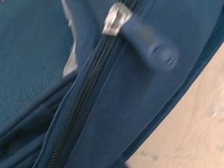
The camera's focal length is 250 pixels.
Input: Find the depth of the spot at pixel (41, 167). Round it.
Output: approximately 13 cm
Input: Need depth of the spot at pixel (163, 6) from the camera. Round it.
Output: approximately 13 cm
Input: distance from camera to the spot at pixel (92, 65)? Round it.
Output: approximately 12 cm
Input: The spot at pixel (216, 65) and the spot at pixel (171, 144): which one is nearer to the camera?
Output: the spot at pixel (171, 144)
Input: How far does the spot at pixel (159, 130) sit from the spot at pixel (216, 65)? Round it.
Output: approximately 11 cm
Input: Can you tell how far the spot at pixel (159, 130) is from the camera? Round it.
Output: approximately 26 cm
